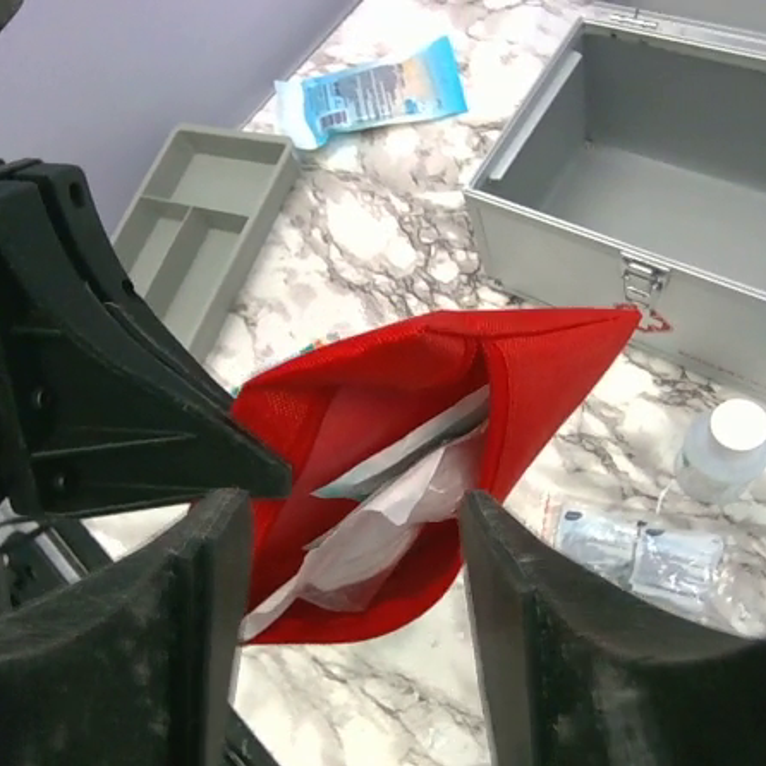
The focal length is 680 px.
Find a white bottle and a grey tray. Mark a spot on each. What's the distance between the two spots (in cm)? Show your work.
White bottle: pixel (723, 455), depth ≈ 36.3 cm
Grey tray: pixel (193, 231), depth ≈ 63.2 cm
Difference in the image plane ≈ 41.2 cm
Depth difference = 63.2 - 36.3 = 26.9 cm
Total distance = √(difference in the image plane² + depth difference²) = √(41.2² + 26.9²) = 49.2 cm
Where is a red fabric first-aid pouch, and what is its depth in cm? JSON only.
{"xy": [330, 407], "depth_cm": 21.1}
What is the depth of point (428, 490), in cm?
19.7
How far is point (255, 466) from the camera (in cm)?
21.8
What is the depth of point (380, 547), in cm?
20.3
